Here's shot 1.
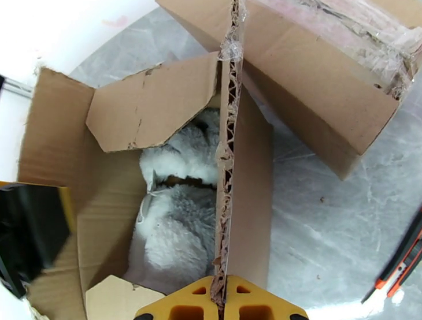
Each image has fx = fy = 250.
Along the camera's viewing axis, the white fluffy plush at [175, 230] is 182 mm out.
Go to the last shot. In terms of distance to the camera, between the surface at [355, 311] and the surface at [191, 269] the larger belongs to the surface at [355, 311].
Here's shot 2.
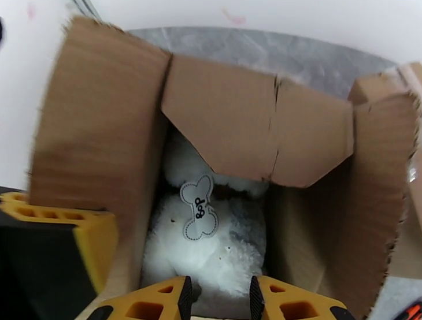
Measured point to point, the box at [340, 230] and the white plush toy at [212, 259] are 94 mm apart.
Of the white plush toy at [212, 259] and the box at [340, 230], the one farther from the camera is the white plush toy.
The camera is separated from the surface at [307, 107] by 139 mm.
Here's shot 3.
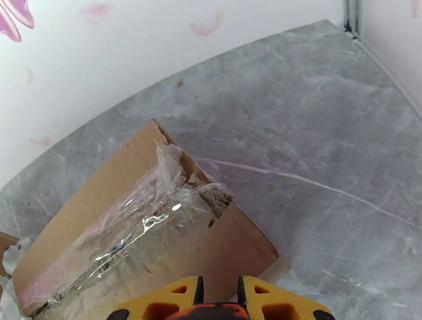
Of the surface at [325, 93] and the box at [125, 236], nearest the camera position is the box at [125, 236].
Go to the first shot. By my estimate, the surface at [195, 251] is 177 mm from the camera.
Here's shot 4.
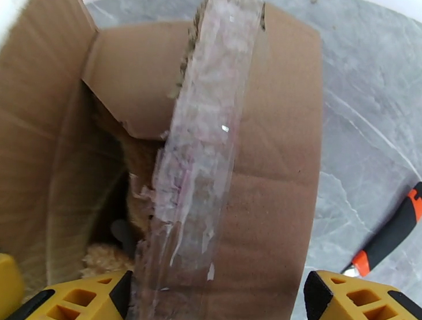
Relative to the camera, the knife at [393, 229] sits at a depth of 217 mm.
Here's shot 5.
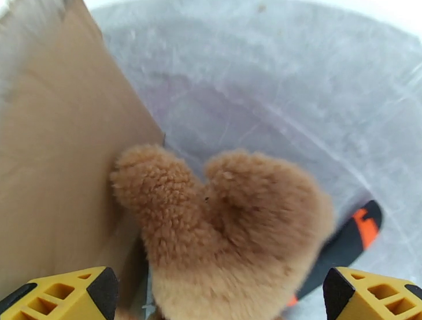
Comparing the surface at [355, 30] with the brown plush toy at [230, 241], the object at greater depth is the surface at [355, 30].
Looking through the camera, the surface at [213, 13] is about 317 mm away.
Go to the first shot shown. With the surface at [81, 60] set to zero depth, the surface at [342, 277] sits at -349 mm.
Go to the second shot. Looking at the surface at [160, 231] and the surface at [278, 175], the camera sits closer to the surface at [278, 175].
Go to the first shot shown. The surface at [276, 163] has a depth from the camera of 284 mm.
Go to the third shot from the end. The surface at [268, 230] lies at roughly 271 mm from the camera.
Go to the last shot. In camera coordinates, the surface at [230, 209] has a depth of 135 mm.
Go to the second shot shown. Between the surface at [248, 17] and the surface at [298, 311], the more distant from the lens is the surface at [248, 17].
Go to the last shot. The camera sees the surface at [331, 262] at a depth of 206 mm.
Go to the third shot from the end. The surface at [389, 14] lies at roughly 277 mm from the camera.
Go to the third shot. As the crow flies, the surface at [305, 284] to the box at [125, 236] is 201 mm.
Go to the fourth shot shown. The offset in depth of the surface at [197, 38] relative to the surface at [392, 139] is -168 mm.
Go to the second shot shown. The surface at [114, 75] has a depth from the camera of 111 mm.
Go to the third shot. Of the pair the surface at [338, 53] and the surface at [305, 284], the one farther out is the surface at [338, 53].
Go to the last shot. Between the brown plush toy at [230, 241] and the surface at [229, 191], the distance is 28 mm.
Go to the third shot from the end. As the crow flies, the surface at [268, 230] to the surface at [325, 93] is 219 mm.
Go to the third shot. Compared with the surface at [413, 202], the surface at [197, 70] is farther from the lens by 233 mm.
